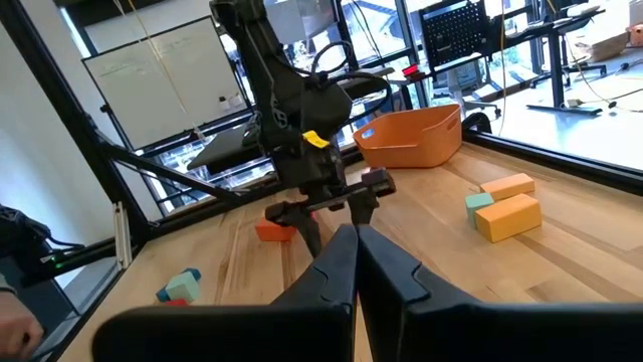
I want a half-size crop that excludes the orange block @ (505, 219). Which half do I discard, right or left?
right
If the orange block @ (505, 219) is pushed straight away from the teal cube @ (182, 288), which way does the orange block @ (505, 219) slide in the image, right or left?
right
